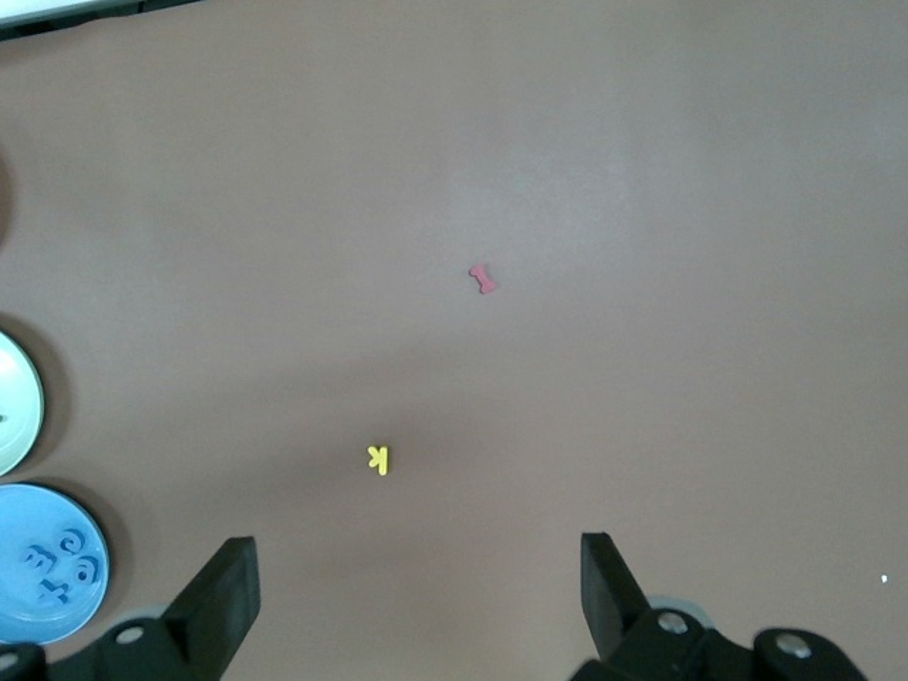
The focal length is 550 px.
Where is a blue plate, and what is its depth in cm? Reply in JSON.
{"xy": [54, 561], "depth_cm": 65.9}
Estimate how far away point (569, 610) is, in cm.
67.0
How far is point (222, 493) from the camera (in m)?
0.66
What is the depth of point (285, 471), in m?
0.65
